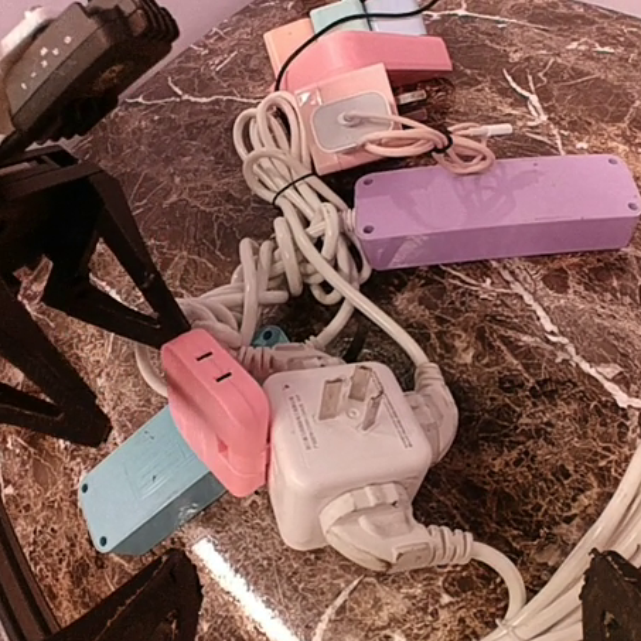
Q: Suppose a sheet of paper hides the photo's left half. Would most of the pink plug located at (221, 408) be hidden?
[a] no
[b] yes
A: b
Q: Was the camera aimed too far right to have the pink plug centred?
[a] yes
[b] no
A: a
